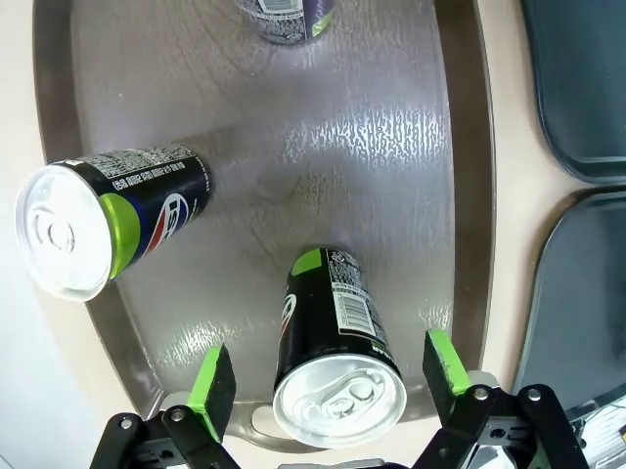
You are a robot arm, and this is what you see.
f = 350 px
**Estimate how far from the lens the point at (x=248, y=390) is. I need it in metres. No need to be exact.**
0.27 metres

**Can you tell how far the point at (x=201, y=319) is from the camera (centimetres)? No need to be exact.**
25 centimetres

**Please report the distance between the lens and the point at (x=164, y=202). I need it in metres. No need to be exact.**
0.15 metres

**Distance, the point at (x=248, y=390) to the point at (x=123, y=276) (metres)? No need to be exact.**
0.14 metres

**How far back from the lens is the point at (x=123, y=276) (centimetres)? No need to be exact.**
24 centimetres

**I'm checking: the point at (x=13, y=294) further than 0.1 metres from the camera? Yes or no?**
yes

